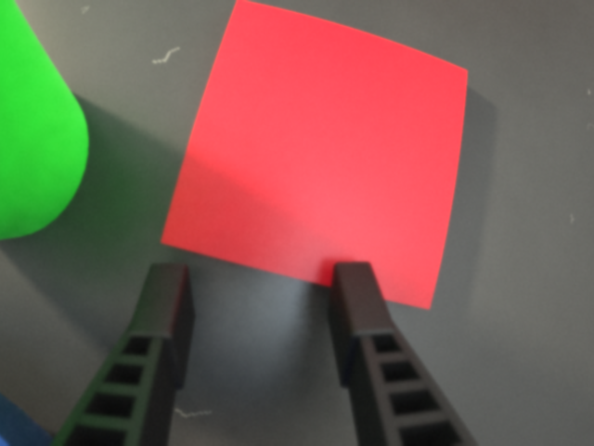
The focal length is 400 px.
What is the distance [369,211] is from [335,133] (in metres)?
0.023

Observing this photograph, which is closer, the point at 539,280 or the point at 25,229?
the point at 25,229

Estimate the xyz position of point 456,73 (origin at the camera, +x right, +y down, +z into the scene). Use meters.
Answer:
(0.051, -0.047, 0.113)

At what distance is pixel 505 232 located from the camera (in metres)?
0.119

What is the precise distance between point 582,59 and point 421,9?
0.266 ft

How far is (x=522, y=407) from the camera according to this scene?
11.5cm

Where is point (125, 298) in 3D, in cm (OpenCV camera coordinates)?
(-4.8, 2.1, 10.2)

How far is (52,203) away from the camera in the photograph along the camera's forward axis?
9.0cm

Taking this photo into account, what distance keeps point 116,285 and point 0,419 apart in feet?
0.164

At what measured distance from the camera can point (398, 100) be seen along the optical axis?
10.9 cm

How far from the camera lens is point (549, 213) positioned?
12.2 centimetres

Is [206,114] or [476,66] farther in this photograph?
[476,66]

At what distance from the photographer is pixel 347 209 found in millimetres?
105

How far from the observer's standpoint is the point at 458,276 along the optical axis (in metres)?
0.115

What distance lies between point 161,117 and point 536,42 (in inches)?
5.67

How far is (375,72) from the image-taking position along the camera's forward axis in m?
0.109
